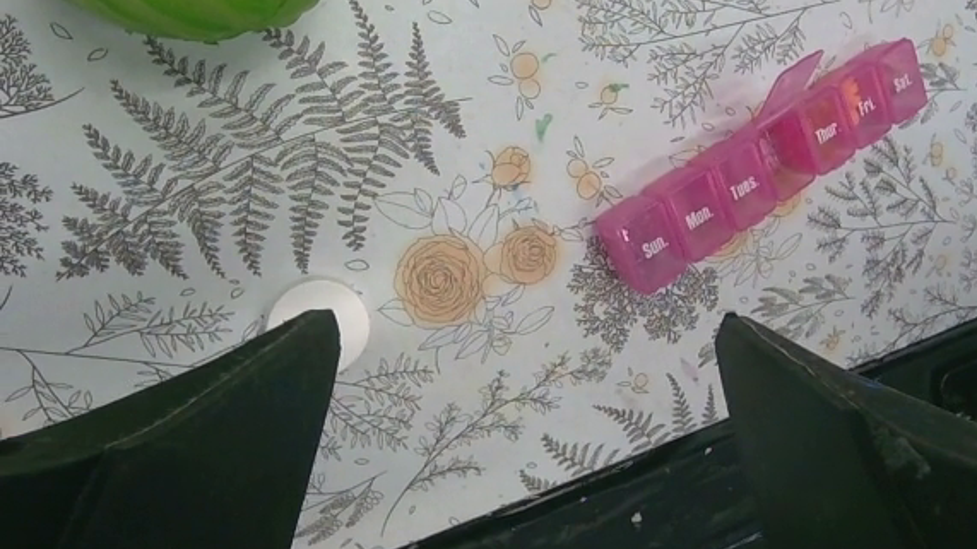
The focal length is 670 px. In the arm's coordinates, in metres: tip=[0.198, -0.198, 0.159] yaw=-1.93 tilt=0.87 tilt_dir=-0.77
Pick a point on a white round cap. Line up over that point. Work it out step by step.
White round cap: at (313, 295)
Spot straight below the gripper: (385, 261)
Error right in the picture ≈ -0.029 m
Error up in the picture ≈ -0.012 m
Picture right, in the arm's axes = (cos(yaw), sin(yaw)) = (cos(-1.93), sin(-1.93)) = (-0.352, -0.936)
Picture up, in the arm's axes = (-sin(yaw), cos(yaw)) = (0.936, -0.352)
Move = error right * picture right + error up * picture up = -0.029 * (-0.352, -0.936) + (-0.012) * (0.936, -0.352) = (-0.001, 0.031) m
Target = tip + move = (0.198, -0.198) + (-0.001, 0.031) = (0.197, -0.167) m
Distance to move = sqrt((-0.001)^2 + 0.031^2) = 0.031 m
Lined up already (within 0.02 m)? 0.031 >= 0.02, so no
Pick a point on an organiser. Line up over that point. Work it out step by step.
Organiser: at (808, 130)
Spot straight below the gripper: (385, 261)
Error right in the picture ≈ 0.202 m
Error up in the picture ≈ 0.058 m
Picture right, in the arm's axes = (cos(yaw), sin(yaw)) = (cos(-1.93), sin(-1.93)) = (-0.352, -0.936)
Picture up, in the arm's axes = (-sin(yaw), cos(yaw)) = (0.936, -0.352)
Move = error right * picture right + error up * picture up = 0.202 * (-0.352, -0.936) + 0.058 * (0.936, -0.352) = (-0.017, -0.209) m
Target = tip + move = (0.198, -0.198) + (-0.017, -0.209) = (0.181, -0.407) m
Distance to move = sqrt((-0.017)^2 + (-0.209)^2) = 0.210 m
Lined up already (within 0.02 m)? 0.210 >= 0.02, so no
